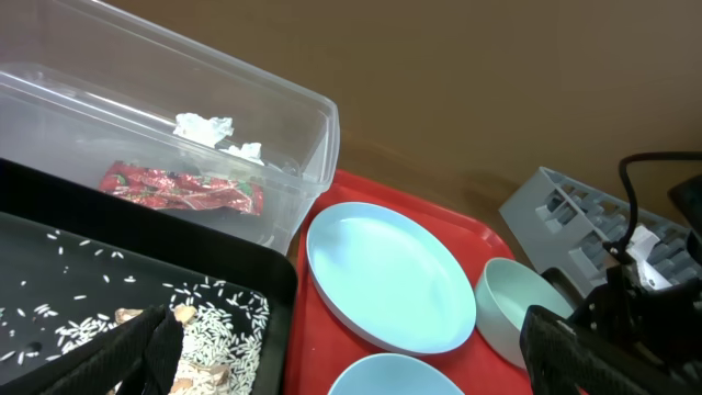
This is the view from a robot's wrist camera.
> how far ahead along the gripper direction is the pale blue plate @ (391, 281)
8.6in
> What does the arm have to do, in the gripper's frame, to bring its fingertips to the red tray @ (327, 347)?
Left: 0.7in, then down: 6.0in, then forward: 5.0in
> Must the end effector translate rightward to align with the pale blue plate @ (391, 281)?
Yes
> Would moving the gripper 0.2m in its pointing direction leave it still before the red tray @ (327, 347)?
No
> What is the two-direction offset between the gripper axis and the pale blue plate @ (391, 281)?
Right: 1.6in, then down: 6.4in
